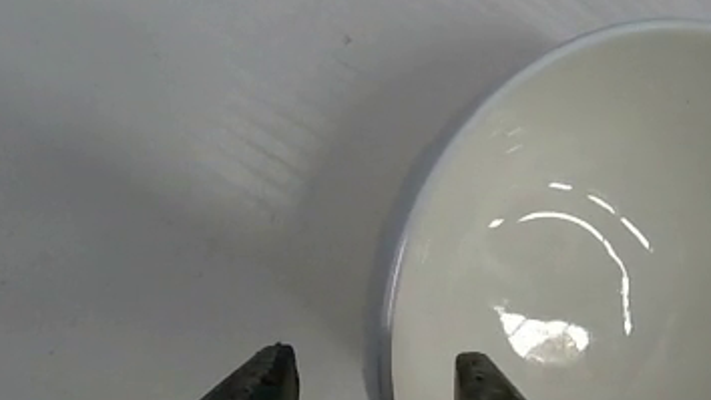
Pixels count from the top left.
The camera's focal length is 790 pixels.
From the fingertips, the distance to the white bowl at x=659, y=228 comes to 8.1 centimetres.
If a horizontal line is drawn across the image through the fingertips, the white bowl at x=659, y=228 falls above it.
